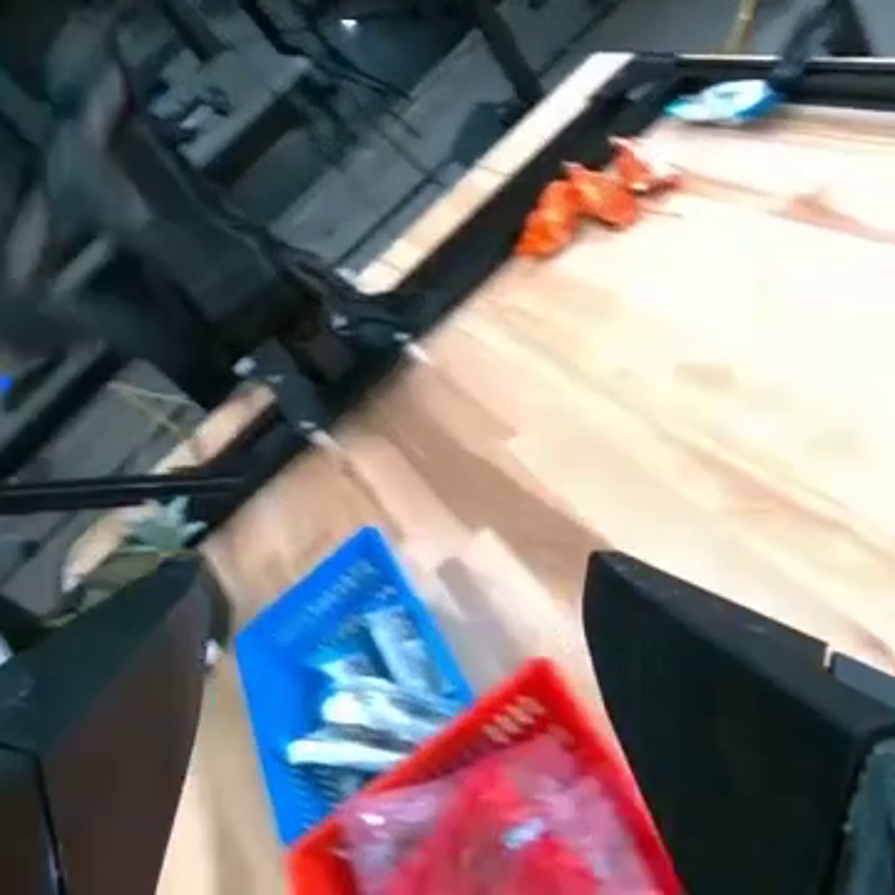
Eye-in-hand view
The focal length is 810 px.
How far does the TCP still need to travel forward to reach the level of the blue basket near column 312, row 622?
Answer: approximately 13 inches
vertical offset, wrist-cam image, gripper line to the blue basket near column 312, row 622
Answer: down by 9 inches
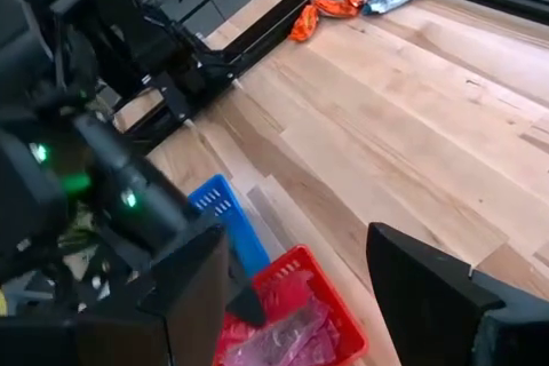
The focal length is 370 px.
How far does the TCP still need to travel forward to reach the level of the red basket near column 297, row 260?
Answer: approximately 9 inches
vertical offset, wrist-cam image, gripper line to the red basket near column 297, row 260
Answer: down by 6 inches
